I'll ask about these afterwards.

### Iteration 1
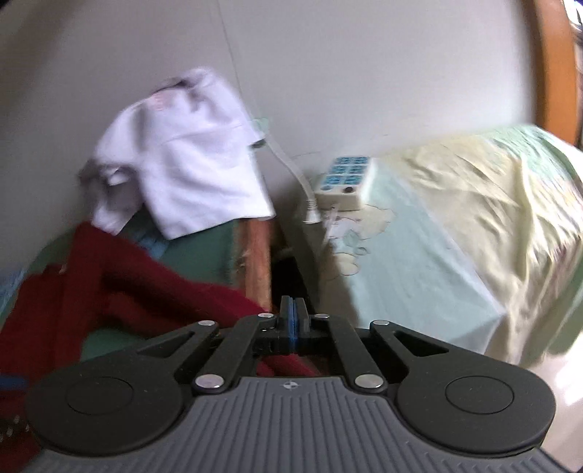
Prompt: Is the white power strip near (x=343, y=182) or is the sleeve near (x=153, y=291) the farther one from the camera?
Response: white power strip

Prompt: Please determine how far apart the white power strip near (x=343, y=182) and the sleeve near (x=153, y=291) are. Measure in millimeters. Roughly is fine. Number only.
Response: 413

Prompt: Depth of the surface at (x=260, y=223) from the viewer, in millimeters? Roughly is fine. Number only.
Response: 359

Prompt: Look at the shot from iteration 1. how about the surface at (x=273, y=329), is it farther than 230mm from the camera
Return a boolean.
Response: false

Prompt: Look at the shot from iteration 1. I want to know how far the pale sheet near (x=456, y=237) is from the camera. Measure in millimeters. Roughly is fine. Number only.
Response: 371


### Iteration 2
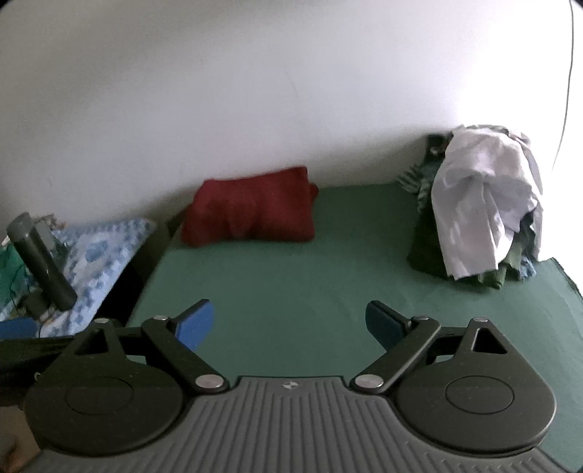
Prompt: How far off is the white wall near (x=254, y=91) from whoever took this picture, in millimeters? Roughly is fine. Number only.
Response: 505

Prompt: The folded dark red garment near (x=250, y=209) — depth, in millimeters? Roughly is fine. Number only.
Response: 455

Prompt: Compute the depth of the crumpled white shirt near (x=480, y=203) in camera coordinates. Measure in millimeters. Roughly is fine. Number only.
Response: 343

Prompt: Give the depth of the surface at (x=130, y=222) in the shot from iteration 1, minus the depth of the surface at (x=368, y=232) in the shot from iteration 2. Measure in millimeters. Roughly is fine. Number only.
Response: -149

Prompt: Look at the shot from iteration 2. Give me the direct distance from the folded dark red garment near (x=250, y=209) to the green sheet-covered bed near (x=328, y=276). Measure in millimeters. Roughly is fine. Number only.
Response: 175

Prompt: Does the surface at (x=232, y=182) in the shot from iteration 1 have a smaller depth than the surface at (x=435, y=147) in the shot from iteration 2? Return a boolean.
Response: true

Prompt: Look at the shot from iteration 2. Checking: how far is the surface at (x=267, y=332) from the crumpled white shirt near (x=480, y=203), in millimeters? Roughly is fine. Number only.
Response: 372

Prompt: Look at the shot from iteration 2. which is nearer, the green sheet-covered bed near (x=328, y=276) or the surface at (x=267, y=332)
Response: surface at (x=267, y=332)

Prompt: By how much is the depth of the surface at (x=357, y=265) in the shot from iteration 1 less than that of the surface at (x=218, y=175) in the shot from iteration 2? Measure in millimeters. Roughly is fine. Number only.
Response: 220

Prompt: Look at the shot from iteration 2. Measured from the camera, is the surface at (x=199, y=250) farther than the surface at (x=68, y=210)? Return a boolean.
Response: false

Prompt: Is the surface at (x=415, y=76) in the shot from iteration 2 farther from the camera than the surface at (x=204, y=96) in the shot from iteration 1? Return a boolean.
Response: true

